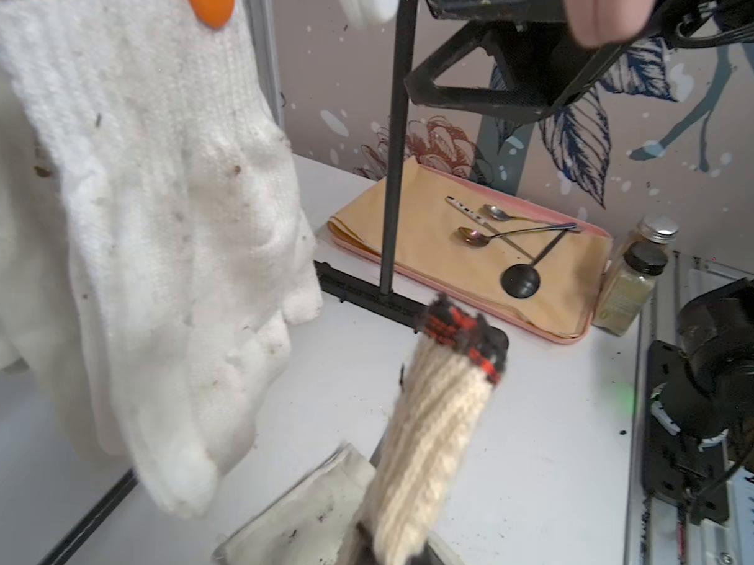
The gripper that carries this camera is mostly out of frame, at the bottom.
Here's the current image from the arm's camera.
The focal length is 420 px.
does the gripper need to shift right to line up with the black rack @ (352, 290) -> No.
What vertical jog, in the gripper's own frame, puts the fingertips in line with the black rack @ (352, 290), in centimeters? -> Down by 13.2 centimeters.
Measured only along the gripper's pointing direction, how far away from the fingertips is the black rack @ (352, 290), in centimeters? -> About 42.1 centimeters.
